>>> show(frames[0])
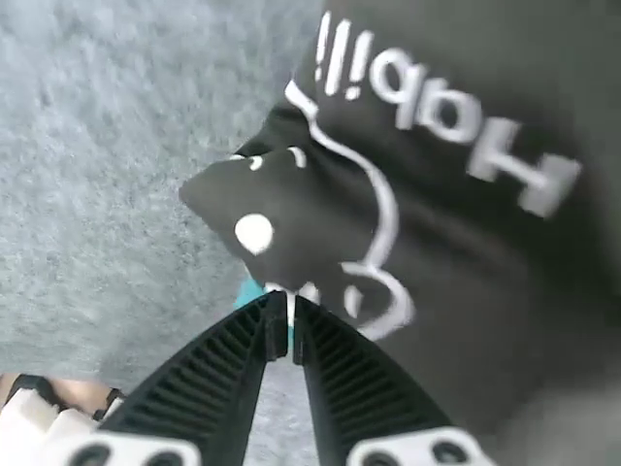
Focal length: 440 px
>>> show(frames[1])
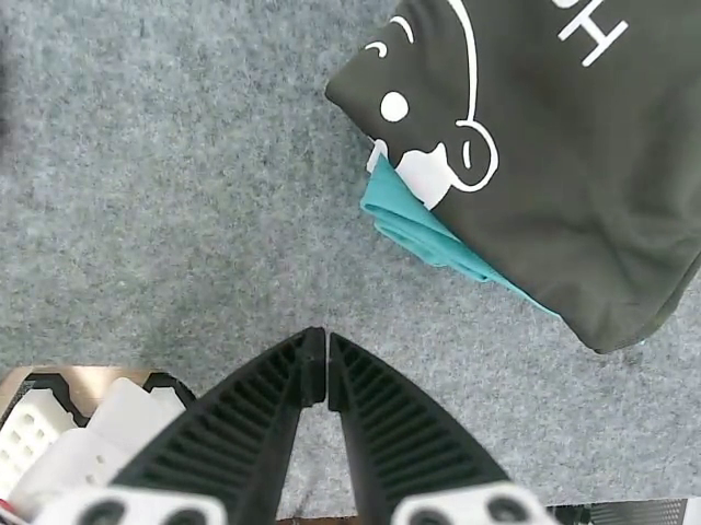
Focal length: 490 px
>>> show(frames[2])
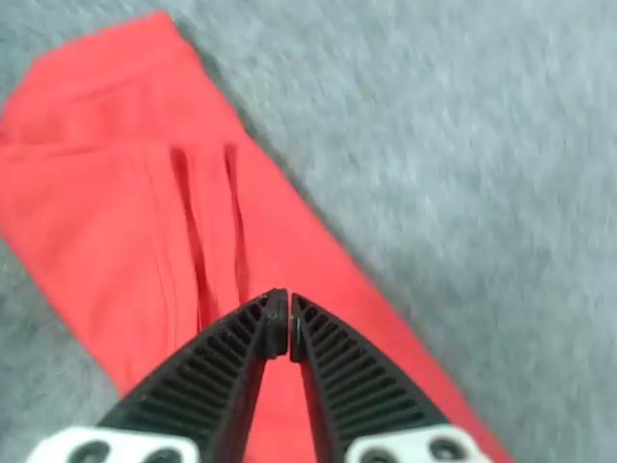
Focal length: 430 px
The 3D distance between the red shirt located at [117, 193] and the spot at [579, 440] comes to 0.277 m.
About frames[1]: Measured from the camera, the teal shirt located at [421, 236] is 0.205 m away.
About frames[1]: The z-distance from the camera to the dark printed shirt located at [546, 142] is 0.194 m.
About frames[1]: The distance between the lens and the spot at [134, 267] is 0.232 m.
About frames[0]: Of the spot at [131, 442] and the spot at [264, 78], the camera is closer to the spot at [131, 442].
